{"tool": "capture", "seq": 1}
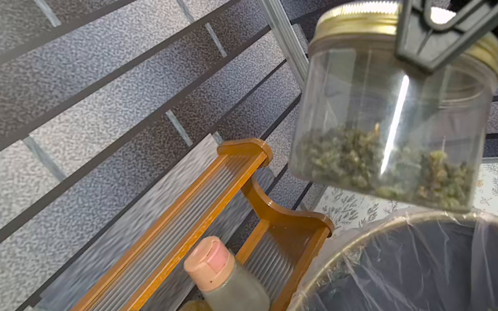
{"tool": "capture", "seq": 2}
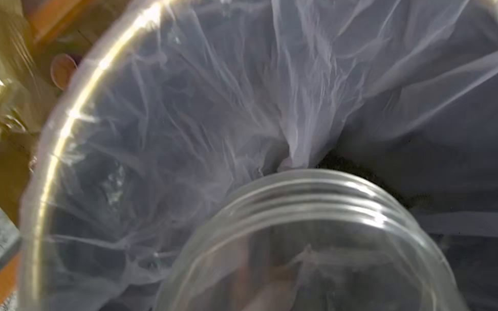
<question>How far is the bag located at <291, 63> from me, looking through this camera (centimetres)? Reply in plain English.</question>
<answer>17.6 cm from the camera.</answer>
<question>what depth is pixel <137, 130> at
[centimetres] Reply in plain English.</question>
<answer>Somewhere near 15.4 cm.</answer>
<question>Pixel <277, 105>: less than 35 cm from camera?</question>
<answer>Yes</answer>
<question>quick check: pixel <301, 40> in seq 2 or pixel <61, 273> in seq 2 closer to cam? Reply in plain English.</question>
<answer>Pixel <61, 273> in seq 2 is closer to the camera.</answer>
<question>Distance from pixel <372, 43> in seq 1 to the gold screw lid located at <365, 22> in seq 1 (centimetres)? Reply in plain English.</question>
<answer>0.7 cm or so.</answer>
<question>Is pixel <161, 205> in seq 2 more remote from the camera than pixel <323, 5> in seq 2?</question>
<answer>Yes</answer>
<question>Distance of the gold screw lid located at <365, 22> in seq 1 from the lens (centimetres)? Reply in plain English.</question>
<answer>That's 11.8 cm.</answer>
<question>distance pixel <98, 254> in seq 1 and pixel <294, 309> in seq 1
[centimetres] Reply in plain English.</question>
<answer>38.6 cm</answer>
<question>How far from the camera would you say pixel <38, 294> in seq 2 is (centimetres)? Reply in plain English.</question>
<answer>Roughly 13.1 cm from the viewpoint.</answer>
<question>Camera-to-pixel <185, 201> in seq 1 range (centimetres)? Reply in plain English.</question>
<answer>It's roughly 49.5 cm from the lens.</answer>
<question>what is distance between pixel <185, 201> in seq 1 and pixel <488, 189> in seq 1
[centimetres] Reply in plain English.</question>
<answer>approx 53.1 cm</answer>
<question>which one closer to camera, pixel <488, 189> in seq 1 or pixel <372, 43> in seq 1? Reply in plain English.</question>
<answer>That's pixel <372, 43> in seq 1.</answer>
